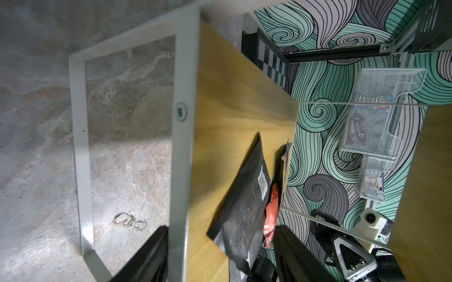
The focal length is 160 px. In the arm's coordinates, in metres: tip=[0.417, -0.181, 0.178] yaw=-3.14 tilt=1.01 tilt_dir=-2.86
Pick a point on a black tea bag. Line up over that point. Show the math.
Black tea bag: pixel (244, 207)
Going straight down, the gripper lands at: (220, 231)
Gap right in the image ≈ 0.027 m
Gap up in the image ≈ 0.001 m
Image right, in the arm's axes = (cos(yaw), sin(yaw)) = (cos(-3.14), sin(-3.14)) = (-1.000, -0.002)
Image up, in the arm's axes = (-sin(yaw), cos(yaw)) = (0.002, -1.000)
Move = gap right · image right + gap up · image up = 0.027 · (-1.000, -0.002) + 0.001 · (0.002, -1.000) = (-0.027, -0.001) m
Goal = tip + move = (0.417, -0.181) + (-0.027, -0.001) = (0.390, -0.182) m
Length of the move = √((-0.027)² + (-0.001)²) = 0.027 m
Already lined up (within 0.02 m)? 0.027 ≥ 0.02, so no
